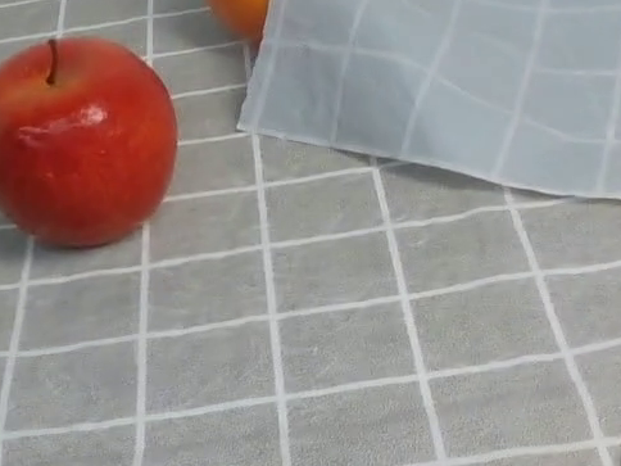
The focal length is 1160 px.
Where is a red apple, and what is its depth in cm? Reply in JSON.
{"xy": [73, 127], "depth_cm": 43.0}
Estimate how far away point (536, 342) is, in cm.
39.5
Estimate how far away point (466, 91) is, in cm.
48.5
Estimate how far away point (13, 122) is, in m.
0.43
